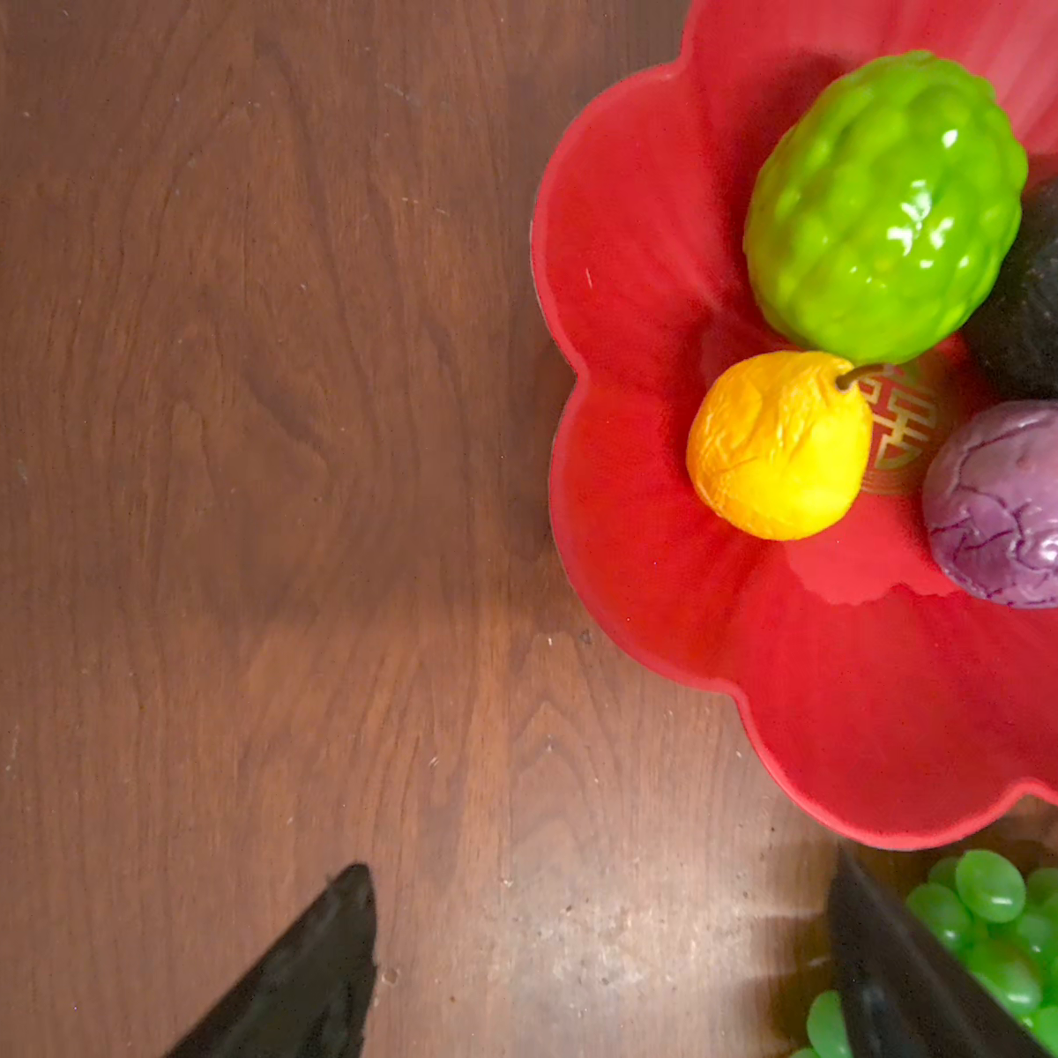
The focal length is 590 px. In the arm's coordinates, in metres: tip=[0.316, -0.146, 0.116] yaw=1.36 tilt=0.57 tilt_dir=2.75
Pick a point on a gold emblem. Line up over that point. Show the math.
Gold emblem: pixel (901, 420)
Spot straight below the gripper: (565, 737)
Error right in the image ≈ 0.120 m
Error up in the image ≈ 0.101 m
Image right, in the arm's axes = (cos(yaw), sin(yaw)) = (cos(1.36), sin(1.36)) = (0.209, 0.978)
Image up, in the arm's axes = (-sin(yaw), cos(yaw)) = (-0.978, 0.209)
Move = error right × image right + error up × image up = 0.120 × (0.209, 0.978) + 0.101 × (-0.978, 0.209) = (-0.074, 0.138) m
Goal = tip + move = (0.316, -0.146) + (-0.074, 0.138) = (0.242, -0.008) m
Distance to move = √((-0.074)² + 0.138²) = 0.157 m
Already lined up (within 0.02 m)? 0.157 ≥ 0.02, so no
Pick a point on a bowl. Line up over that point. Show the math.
Bowl: pixel (918, 733)
Spot straight below the gripper: (565, 737)
Error right in the image ≈ 0.101 m
Error up in the image ≈ 0.005 m
Image right, in the arm's axes = (cos(yaw), sin(yaw)) = (cos(1.36), sin(1.36)) = (0.209, 0.978)
Image up, in the arm's axes = (-sin(yaw), cos(yaw)) = (-0.978, 0.209)
Move = error right × image right + error up × image up = 0.101 × (0.209, 0.978) + 0.005 × (-0.978, 0.209) = (0.016, 0.100) m
Goal = tip + move = (0.316, -0.146) + (0.016, 0.100) = (0.332, -0.046) m
Distance to move = √(0.016² + 0.100²) = 0.101 m
Already lined up (within 0.02 m)? 0.101 ≥ 0.02, so no
